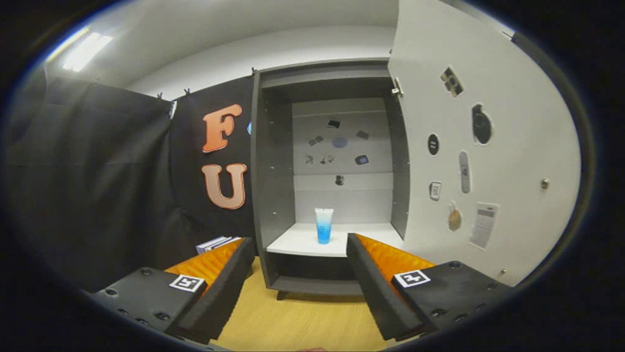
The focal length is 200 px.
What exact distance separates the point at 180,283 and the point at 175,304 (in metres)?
0.017

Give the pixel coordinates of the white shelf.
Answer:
[299,244]

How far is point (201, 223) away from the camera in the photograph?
3.394 ft

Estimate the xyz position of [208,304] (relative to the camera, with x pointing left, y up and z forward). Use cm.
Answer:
(4.3, -6.4, 6.1)

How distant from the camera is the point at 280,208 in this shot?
2.067 ft

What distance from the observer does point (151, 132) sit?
0.940m

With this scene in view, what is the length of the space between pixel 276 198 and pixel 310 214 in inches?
8.11

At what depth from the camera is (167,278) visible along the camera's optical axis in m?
0.066

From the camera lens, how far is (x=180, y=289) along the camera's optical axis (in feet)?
0.201

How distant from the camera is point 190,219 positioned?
104.8cm

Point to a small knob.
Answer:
(544, 183)

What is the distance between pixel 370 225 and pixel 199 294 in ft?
2.314

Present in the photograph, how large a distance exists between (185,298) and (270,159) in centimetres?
53.5

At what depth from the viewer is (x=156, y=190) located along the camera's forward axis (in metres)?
0.959

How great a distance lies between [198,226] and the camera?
103.7cm

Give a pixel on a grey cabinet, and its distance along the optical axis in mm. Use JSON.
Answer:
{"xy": [275, 187], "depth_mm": 600}

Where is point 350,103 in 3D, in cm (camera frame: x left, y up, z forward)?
(-14.5, 30.8, 70.6)
